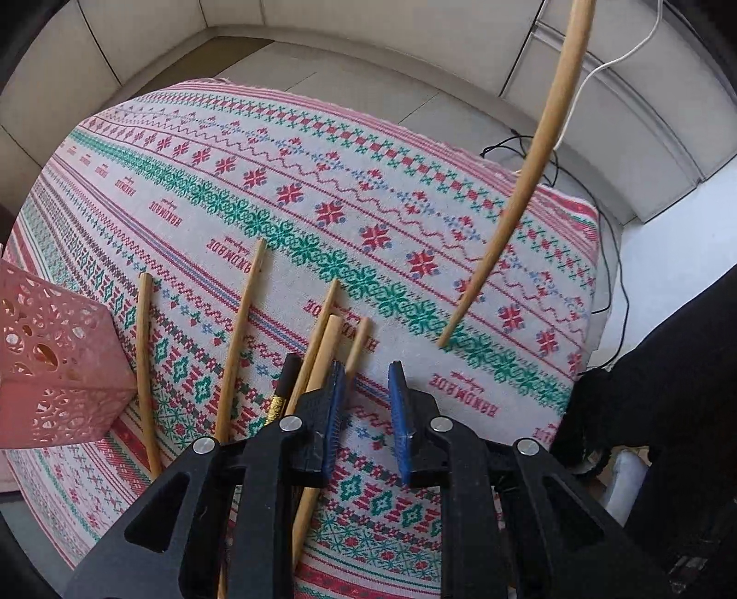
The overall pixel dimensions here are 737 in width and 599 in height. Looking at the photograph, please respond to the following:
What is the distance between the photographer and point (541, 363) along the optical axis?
13.4cm

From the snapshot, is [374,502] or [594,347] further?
[594,347]

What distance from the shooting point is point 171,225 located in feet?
0.476

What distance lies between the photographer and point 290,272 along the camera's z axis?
14.0 centimetres

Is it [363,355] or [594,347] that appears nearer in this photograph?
[363,355]

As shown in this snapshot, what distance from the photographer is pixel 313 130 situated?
16.3 centimetres

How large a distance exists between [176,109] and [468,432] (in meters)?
0.321

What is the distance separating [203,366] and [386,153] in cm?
16.1

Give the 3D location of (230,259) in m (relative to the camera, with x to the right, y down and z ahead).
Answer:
(-0.075, -0.022, 0.141)

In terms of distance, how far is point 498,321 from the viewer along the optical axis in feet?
0.452

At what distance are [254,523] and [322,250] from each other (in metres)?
0.125

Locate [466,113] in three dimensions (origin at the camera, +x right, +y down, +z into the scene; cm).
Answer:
(22.4, -43.1, 52.0)

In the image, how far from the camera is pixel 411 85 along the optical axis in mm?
539

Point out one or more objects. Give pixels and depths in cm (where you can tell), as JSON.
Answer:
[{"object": "pink perforated basket", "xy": [51, 369]}, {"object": "patterned tablecloth", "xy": [295, 194], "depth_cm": 15.1}]

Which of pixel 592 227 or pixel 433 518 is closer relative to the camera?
pixel 433 518

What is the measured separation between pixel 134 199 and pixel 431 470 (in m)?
0.245

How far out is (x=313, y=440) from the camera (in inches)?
2.94

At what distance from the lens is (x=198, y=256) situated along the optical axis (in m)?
0.141
